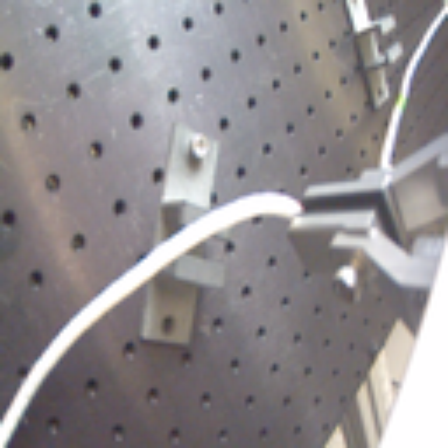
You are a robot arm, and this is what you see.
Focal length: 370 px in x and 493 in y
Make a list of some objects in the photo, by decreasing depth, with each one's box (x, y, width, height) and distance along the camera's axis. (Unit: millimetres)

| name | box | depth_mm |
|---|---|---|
| gray metal bracket | [346, 0, 56, 108] | 294 |
| gray metal bracket | [140, 126, 84, 220] | 195 |

